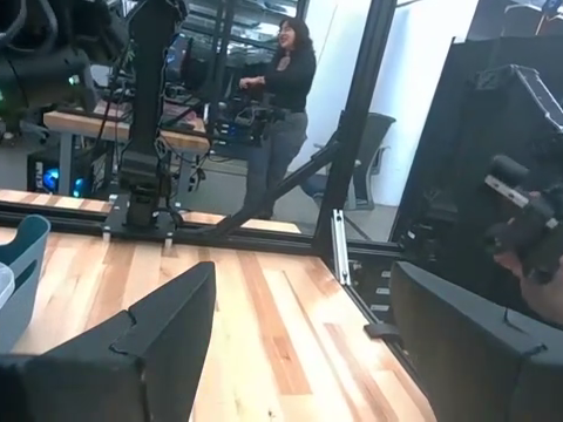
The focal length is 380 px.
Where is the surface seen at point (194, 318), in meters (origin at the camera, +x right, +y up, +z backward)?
(-0.019, -0.024, -0.082)

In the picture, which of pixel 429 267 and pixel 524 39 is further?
pixel 524 39

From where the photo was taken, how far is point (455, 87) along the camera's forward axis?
8.232ft

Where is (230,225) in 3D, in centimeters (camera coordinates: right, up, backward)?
(-10.0, -2.9, -73.6)

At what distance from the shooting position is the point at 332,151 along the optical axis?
0.728 m

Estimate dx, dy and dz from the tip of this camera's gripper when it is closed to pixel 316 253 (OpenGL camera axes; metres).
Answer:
(0.064, -0.069, -0.684)

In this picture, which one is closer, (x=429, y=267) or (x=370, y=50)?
(x=370, y=50)

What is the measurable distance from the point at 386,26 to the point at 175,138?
4.500ft

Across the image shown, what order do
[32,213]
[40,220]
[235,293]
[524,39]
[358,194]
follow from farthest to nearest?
[358,194] > [524,39] > [32,213] > [235,293] > [40,220]

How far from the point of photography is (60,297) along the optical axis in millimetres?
486

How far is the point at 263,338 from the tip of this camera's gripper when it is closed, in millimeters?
417

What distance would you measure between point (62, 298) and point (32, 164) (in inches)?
93.89

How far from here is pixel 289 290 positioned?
0.634 m

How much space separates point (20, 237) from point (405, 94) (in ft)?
11.945

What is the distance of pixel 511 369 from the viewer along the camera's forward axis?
0.203 feet

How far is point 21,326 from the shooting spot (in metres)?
0.391

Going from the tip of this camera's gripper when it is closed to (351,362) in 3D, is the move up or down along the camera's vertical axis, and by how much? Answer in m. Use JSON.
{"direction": "down", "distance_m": 0.175}

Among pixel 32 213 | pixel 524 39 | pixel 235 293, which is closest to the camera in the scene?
pixel 235 293

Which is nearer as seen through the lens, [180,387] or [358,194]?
[180,387]

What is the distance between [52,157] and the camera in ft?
7.893

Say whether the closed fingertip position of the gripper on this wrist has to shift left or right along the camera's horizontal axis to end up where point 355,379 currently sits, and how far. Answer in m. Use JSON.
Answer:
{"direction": "right", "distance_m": 0.083}

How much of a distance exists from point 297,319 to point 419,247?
1.371ft

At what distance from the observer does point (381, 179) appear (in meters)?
3.757

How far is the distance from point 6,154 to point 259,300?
4.059 meters

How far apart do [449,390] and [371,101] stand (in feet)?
2.254

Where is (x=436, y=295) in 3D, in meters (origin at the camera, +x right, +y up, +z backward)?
(0.034, -0.019, -0.083)

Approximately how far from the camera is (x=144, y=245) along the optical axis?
2.228ft
